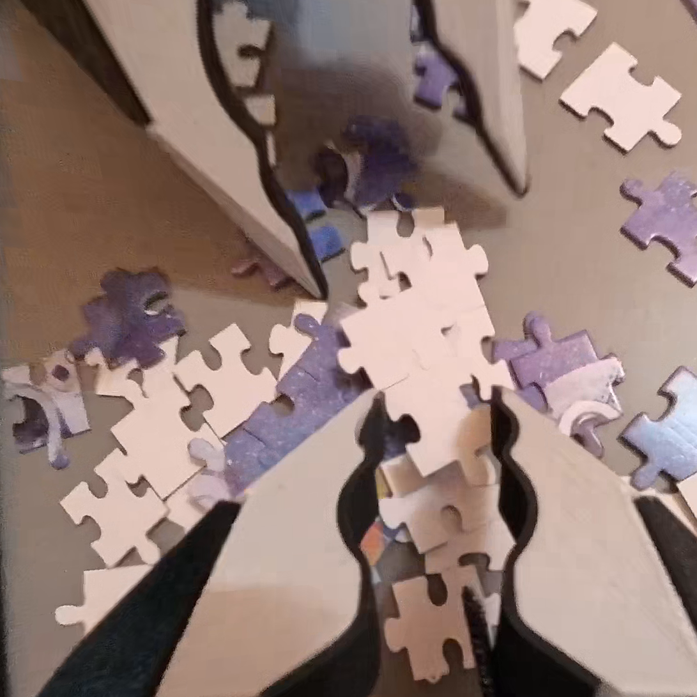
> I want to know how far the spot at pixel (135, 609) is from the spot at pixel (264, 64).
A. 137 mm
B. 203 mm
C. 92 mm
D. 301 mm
B
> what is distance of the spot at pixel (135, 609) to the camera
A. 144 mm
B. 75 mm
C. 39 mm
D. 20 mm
B
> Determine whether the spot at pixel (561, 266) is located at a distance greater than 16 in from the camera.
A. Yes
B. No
B
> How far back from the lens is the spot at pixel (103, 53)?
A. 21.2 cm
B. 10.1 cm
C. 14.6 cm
C
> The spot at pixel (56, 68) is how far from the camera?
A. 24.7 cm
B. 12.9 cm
A
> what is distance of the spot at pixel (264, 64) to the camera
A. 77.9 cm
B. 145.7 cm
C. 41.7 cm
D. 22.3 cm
D
